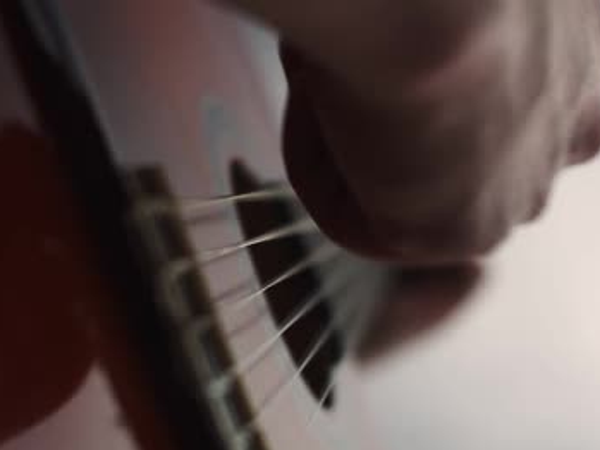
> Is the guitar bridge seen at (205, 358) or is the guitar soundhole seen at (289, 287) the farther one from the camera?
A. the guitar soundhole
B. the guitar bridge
A
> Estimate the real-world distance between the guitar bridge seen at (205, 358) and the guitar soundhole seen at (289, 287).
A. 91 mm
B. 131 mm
B
